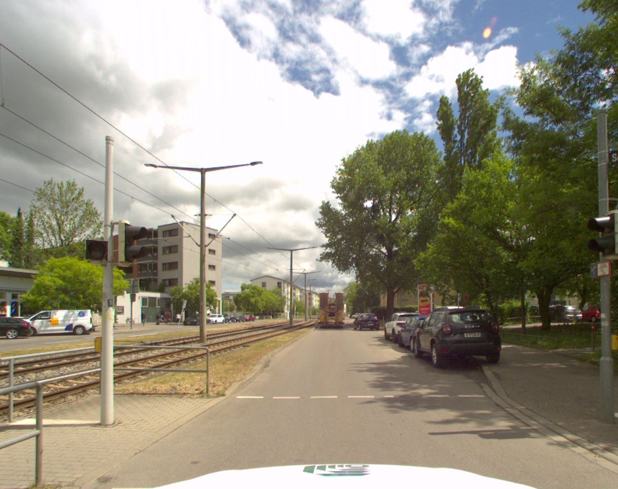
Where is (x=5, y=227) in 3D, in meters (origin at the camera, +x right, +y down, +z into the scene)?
(-47.48, -2.17, 67.65)

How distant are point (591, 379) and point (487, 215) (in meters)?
12.0

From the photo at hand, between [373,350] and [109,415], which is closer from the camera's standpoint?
[109,415]

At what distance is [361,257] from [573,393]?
117 ft

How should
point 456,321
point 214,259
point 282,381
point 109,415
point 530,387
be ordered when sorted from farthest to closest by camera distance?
point 214,259 > point 456,321 > point 282,381 > point 530,387 > point 109,415

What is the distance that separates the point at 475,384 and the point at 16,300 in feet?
130

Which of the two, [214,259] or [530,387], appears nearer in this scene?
[530,387]

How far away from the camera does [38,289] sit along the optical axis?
103 feet

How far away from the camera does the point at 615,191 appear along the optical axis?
873 centimetres

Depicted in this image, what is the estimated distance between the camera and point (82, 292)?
113 ft

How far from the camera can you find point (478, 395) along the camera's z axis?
697cm

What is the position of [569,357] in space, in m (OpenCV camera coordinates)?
(7.82, 3.28, 11.29)

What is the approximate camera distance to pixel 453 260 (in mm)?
25513

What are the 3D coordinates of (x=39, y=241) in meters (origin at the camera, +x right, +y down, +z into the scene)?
(-35.13, -0.08, 55.85)

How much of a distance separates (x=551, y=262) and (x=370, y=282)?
34128 millimetres

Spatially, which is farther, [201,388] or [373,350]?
[373,350]

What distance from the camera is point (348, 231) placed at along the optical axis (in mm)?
42206

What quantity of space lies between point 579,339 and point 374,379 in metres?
11.8

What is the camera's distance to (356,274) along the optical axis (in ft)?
154

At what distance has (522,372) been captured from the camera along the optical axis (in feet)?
28.9

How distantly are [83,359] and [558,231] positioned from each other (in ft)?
56.1

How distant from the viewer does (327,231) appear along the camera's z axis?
144 ft

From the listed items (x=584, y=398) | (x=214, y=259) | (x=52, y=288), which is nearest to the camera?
(x=584, y=398)
